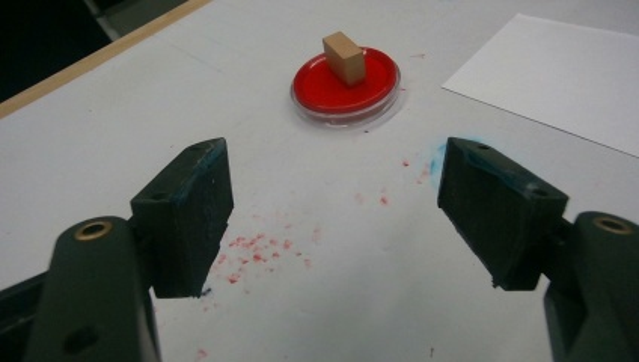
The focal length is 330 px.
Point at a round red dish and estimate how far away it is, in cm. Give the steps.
Pixel: (323, 94)
Edge pixels: (291, 90), (399, 75)
Size in the image = sqrt((399 - 291)^2 + (90 - 75)^2) = 109 px
Physical size: about 7.7 cm
Distance from the camera = focal length * physical size / size in the image = 330 * 7.7 / 109 = 23.3 cm
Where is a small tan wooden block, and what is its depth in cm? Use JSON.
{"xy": [344, 55], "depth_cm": 21.4}
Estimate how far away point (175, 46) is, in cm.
35.6
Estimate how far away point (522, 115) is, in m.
0.203
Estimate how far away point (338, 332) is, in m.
0.147
